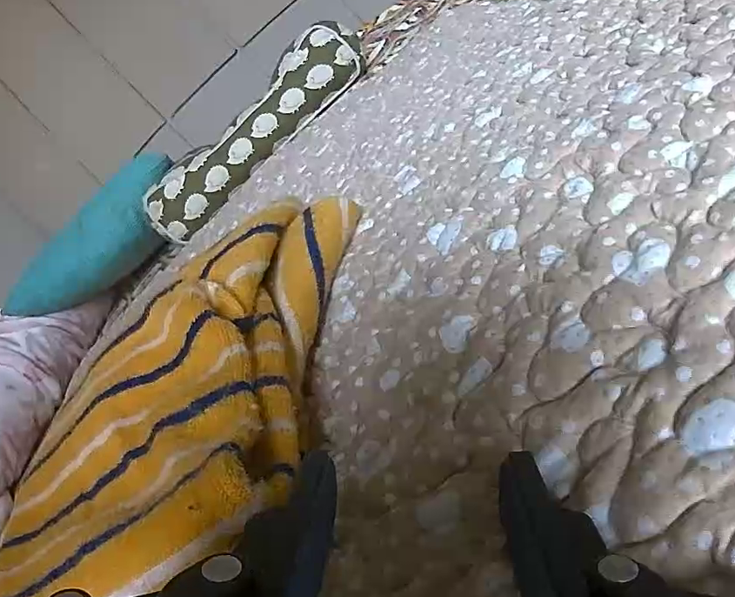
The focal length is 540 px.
- Tell me the distance between the camera and the surface at <377, 34>. Measure in mm. Format: JSON
- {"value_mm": 996}
- Estimate the depth separation of the surface at <357, 343> relative to the surface at <692, 278>. Measure in mm. Format: JSON
- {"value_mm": 95}
- Can you see whether the surface at <44, 231> or the surface at <245, 266> is farther from the camera? Format: JSON
- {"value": "surface at <44, 231>"}
- What's the distance from my viewpoint to the surface at <313, 314> (mm)? Format: JSON
- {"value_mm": 240}
- From this vantage point, how far off is the surface at <276, 545> (mm)? Format: JSON
- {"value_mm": 83}
- Judging from the image, how far is the surface at <357, 343> from the surface at <313, 314> (mm)? Format: JSON
- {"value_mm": 37}
- The surface at <276, 545> is how far from the surface at <692, 278> (mm)? Format: JSON
- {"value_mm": 113}
